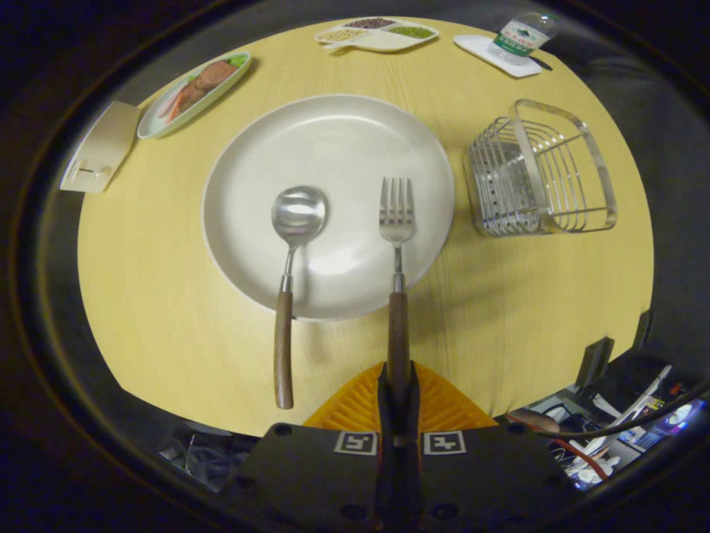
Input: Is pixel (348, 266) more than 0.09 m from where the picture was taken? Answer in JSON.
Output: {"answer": true}
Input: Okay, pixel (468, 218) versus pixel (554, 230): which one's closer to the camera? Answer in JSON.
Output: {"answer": "pixel (554, 230)"}
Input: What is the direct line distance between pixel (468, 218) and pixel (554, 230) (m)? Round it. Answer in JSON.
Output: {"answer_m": 0.10}
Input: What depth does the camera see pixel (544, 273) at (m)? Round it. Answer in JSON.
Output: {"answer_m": 0.19}
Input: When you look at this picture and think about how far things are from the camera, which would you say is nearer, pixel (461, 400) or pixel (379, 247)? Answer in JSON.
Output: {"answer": "pixel (461, 400)"}
